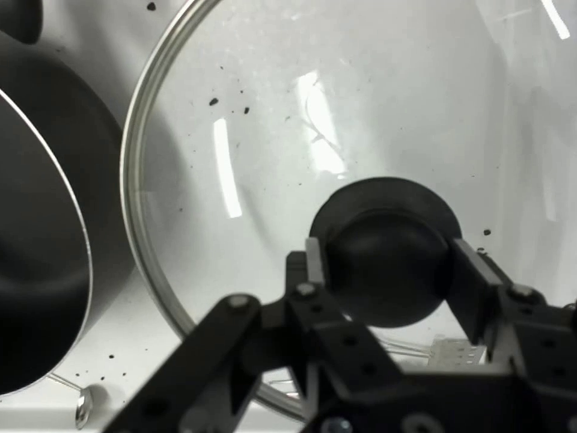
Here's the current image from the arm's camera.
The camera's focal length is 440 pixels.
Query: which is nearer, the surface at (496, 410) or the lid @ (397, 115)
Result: The surface at (496, 410).
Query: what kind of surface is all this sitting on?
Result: It's a white surface with small dark specks scattered on it.
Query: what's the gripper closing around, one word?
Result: Knob
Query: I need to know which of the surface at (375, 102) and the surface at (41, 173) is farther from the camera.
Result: The surface at (41, 173).
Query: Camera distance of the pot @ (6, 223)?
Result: 38.1 centimeters.
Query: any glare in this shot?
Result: Yes, bright streaks reflecting off the glass
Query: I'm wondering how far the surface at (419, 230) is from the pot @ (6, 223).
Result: 36.4 centimeters.
